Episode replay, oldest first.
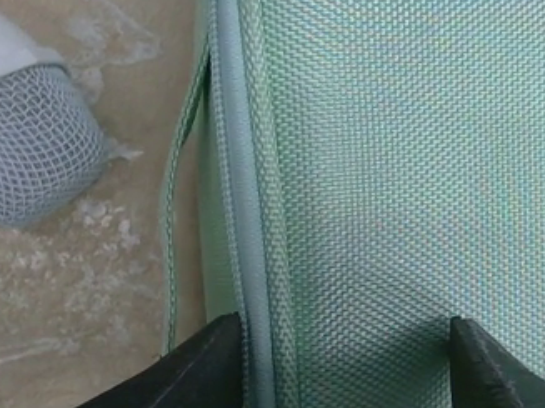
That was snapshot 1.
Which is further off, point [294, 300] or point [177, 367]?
Point [294, 300]
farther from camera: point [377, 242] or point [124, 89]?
Point [124, 89]
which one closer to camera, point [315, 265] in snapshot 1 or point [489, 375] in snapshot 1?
Point [489, 375] in snapshot 1
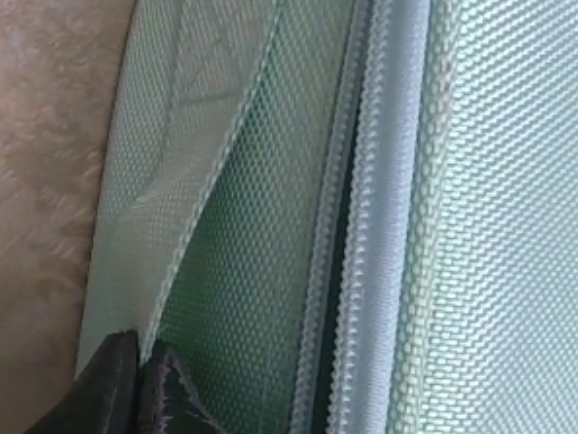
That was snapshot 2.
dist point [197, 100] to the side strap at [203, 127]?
0.8 cm
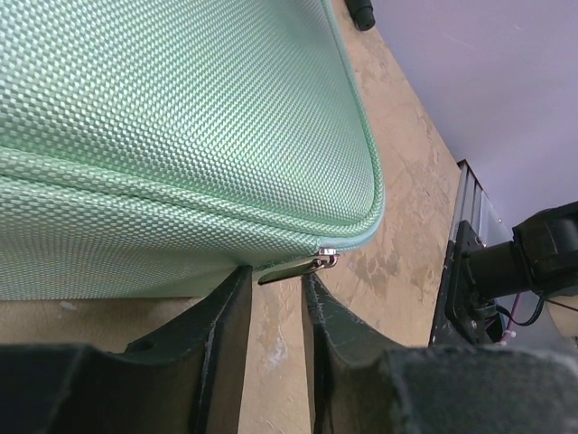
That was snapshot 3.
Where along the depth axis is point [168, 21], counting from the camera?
10.1 cm
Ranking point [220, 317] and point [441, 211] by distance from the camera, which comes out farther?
Point [441, 211]
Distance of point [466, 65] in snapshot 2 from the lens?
12.0 cm
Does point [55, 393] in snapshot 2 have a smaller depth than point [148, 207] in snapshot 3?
No
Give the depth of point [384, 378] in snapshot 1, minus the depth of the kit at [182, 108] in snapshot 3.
4.3 cm
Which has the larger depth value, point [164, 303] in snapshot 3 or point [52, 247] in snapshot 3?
Point [164, 303] in snapshot 3
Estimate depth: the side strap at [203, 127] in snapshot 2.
14.8 cm
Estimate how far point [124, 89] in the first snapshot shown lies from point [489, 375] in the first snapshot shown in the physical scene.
16.8 cm
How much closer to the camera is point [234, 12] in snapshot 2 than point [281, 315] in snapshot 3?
7.2 cm
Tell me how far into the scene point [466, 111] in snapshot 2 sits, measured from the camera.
12.0 cm
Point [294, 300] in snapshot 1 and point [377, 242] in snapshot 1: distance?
2.2 cm
